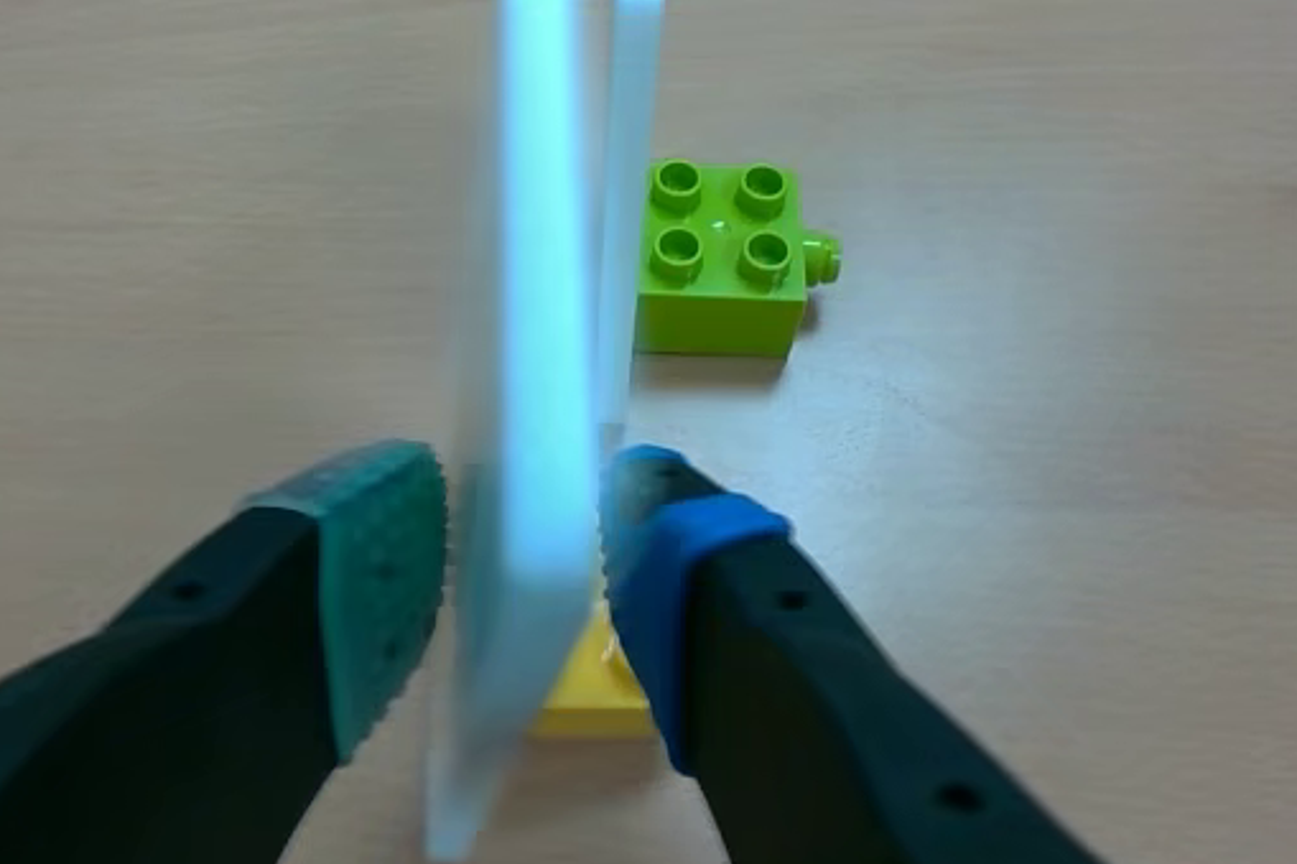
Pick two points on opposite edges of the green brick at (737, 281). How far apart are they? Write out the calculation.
Physical size: about 3.6 cm
Endpoints: (733, 354), (745, 166)
Size in the image = sqrt((745 - 733)^2 + (354 - 166)^2) = 188 px
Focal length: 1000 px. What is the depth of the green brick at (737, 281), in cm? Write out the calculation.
Distance from the camera = focal length * physical size / size in the image = 1000 * 3.6 / 188 = 19.1 cm
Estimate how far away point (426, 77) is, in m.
0.24
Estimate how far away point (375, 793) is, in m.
0.17
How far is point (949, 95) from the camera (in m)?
0.24
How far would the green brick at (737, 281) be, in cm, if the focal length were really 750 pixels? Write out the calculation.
Distance from the camera = focal length * physical size / size in the image = 750 * 3.6 / 188 = 14.4 cm
